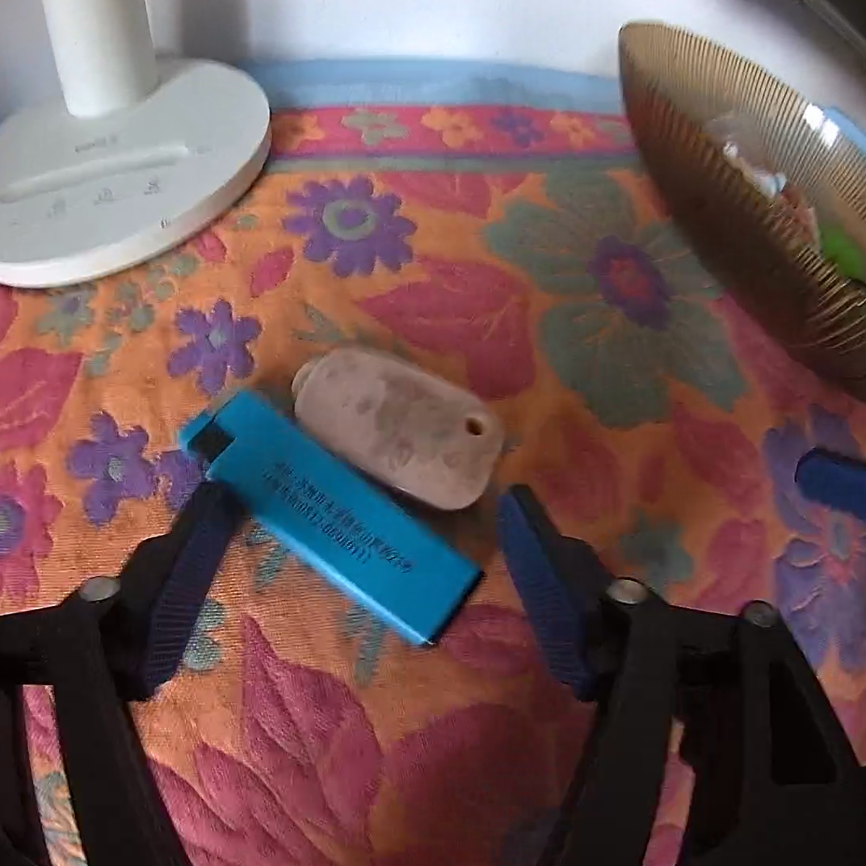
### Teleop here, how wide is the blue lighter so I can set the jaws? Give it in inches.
1.0

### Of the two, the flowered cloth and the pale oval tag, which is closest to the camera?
pale oval tag

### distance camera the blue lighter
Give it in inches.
4.4

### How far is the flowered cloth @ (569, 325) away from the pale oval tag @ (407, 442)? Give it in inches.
3.1

